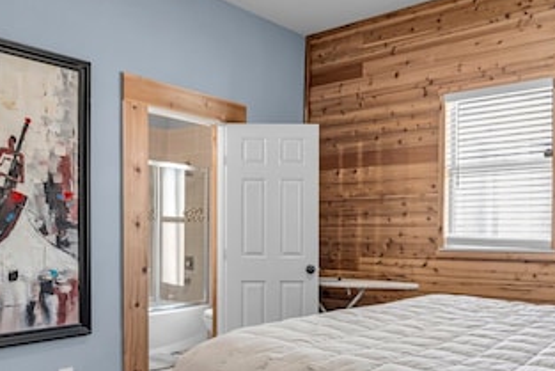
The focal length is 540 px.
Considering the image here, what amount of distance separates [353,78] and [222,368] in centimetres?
358

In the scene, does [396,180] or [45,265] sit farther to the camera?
[396,180]

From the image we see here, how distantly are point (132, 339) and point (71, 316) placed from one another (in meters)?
0.45

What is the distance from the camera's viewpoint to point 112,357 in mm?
3536

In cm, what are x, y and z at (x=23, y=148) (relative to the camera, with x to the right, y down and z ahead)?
(-140, -19, 326)

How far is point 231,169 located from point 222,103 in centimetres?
51

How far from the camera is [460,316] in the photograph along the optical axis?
2.39 meters

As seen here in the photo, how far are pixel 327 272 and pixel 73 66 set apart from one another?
2.63 m

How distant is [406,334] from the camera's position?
6.47 ft

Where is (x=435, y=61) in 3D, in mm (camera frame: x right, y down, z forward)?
(1267, -972, 4289)

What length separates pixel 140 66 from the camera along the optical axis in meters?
3.86

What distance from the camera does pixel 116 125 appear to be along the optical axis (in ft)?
12.2

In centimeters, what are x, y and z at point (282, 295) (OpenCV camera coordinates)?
(5, 91, 434)

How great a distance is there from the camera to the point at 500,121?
12.9 ft

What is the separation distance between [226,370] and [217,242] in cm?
276

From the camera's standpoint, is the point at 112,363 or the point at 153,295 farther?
the point at 153,295

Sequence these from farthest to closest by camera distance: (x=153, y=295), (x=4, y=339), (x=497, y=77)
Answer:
(x=153, y=295) > (x=497, y=77) > (x=4, y=339)

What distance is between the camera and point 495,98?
3.97 metres

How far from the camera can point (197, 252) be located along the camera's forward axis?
6261 mm

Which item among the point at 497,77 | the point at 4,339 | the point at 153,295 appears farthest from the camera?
the point at 153,295

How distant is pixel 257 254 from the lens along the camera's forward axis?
439 cm

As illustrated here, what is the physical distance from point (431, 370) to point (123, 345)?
2644 mm

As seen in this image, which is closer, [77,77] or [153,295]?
[77,77]
